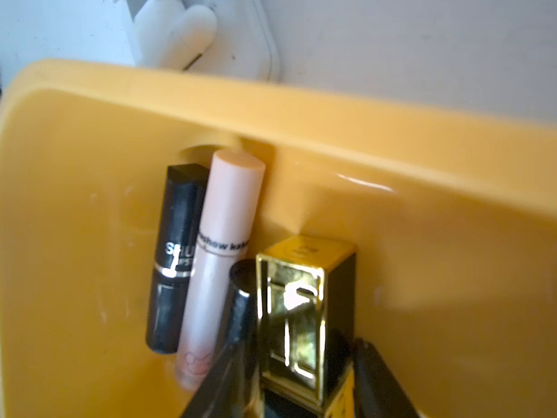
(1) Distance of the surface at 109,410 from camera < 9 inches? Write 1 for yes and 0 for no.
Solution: 1
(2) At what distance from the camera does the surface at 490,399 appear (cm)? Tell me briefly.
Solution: The surface at 490,399 appears at a camera distance of 8.4 centimeters.
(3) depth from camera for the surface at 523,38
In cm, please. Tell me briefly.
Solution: From where the picture was taken, the surface at 523,38 is about 6.6 centimeters away.
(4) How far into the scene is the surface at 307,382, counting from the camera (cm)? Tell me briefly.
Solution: Looking through the camera, the surface at 307,382 is about 8.6 centimeters away.
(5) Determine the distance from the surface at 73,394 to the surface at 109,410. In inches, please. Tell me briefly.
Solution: Measured in 3D, the distance from the surface at 73,394 to the surface at 109,410 is 0.7 inches.
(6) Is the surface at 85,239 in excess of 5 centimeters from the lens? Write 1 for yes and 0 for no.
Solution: 1
